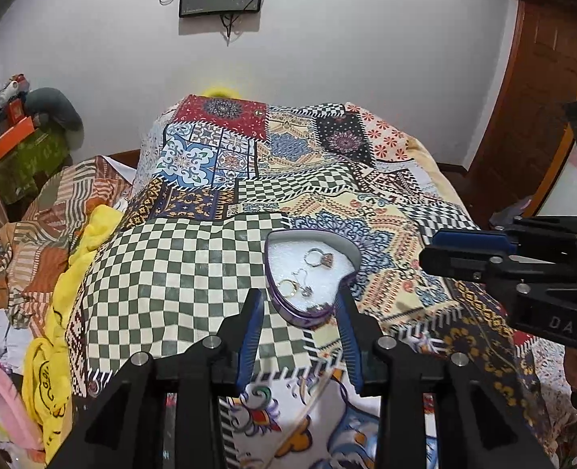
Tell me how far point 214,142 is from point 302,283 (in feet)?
1.284

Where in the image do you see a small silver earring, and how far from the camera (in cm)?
(302,283), 23.1 cm

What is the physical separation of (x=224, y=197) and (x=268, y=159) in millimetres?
193

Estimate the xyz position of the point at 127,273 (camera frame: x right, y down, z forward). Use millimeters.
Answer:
(-170, 41, 219)

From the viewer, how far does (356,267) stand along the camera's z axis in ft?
0.785

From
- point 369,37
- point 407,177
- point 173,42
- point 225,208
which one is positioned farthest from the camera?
point 369,37

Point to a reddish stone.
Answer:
[325,258]

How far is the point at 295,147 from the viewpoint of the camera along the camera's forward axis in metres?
0.591

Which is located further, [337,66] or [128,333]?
[337,66]

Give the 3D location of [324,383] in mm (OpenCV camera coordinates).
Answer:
(28, 122, 174)

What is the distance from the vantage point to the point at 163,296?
0.701ft

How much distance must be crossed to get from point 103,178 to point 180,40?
2.681ft

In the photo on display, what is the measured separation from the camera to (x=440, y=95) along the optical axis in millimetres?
1312

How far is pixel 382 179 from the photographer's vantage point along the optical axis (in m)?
0.462

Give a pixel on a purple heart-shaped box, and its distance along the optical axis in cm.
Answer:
(274, 295), 22.0 cm

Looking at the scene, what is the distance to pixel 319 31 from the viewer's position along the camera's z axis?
978 mm

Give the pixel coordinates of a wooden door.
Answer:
[533, 106]

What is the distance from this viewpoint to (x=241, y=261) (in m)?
0.261

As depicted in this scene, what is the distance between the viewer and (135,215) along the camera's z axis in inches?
11.69

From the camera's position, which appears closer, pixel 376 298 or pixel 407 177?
pixel 376 298

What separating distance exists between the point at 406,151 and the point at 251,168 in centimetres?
45.2

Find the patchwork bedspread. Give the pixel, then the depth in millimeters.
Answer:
(187,271), 238 millimeters
